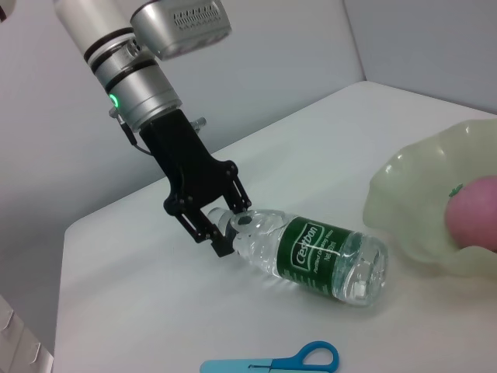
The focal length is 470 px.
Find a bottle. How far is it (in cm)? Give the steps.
Pixel: (342, 263)
Opposite edges: (287, 279), (306, 218)
Apparent span = sqrt((306 - 287)**2 + (279 - 218)**2) = 64 px
Real span ~ 5.7 cm
Depth = focal length * real span / apparent span = 470 * 5.7 / 64 = 41.9 cm
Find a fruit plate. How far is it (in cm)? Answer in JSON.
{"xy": [411, 188], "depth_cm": 47.9}
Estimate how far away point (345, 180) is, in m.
0.60
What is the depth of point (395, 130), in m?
0.67
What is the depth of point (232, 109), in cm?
85.7
